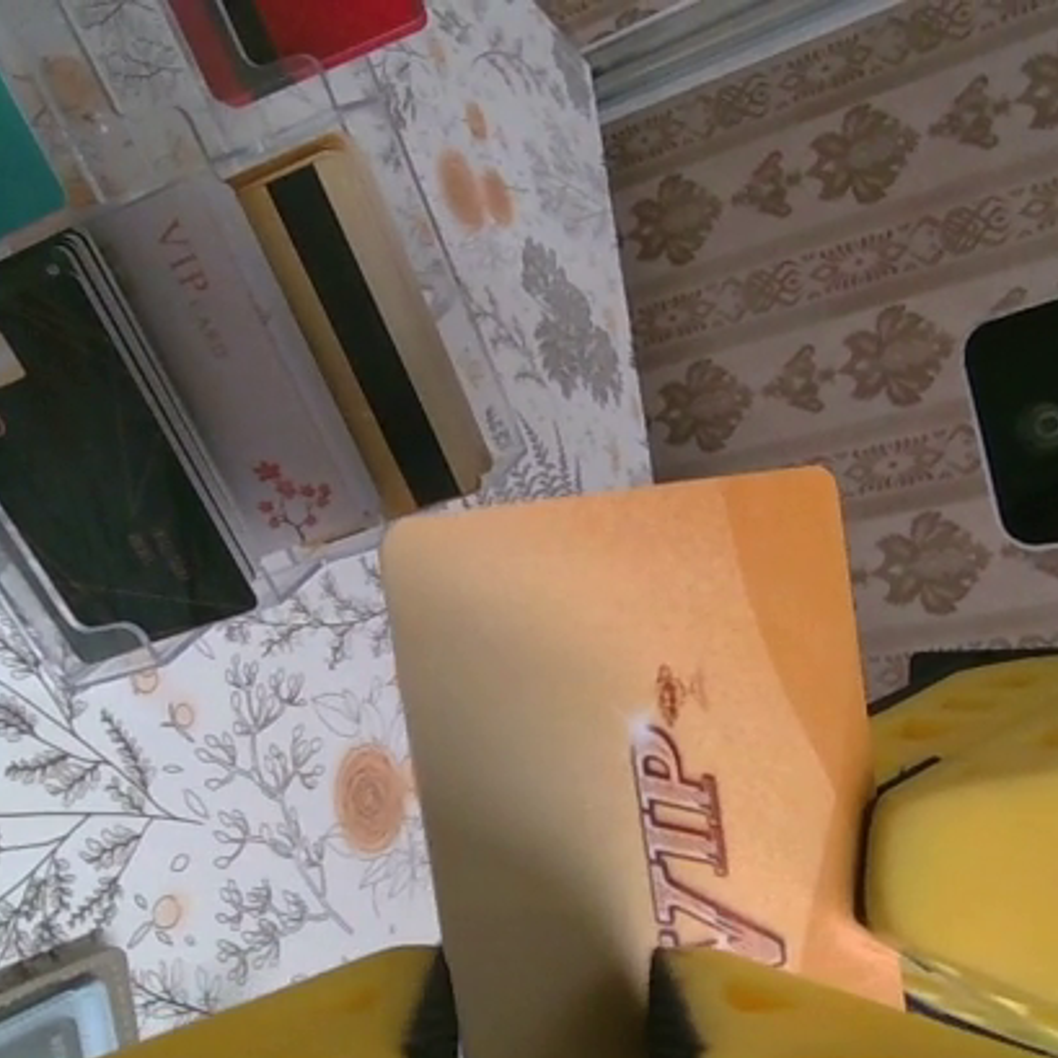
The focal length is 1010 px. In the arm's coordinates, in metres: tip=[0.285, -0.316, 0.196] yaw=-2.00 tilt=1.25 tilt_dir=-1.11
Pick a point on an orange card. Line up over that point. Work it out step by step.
Orange card: pixel (604, 676)
Going straight down, the gripper lands at: (553, 991)
Offset right in the image ≈ -0.011 m (measured in the arm's xy plane; from this camera angle, the point appears right of the landing spot)
Offset up in the image ≈ 0.026 m
Image right, in the arm's axes = (cos(yaw), sin(yaw)) = (cos(-2.00), sin(-2.00)) = (-0.416, -0.909)
Image up, in the arm's axes = (-sin(yaw), cos(yaw)) = (0.909, -0.416)
Move = offset right * image right + offset up * image up = -0.011 * (-0.416, -0.909) + 0.026 * (0.909, -0.416) = (0.028, -0.001) m
Target = tip + move = (0.285, -0.316) + (0.028, -0.001) = (0.313, -0.317) m
Distance to move = sqrt(0.028^2 + (-0.001)^2) = 0.028 m
Lined up already (within 0.02 m)? 0.028 >= 0.02, so no
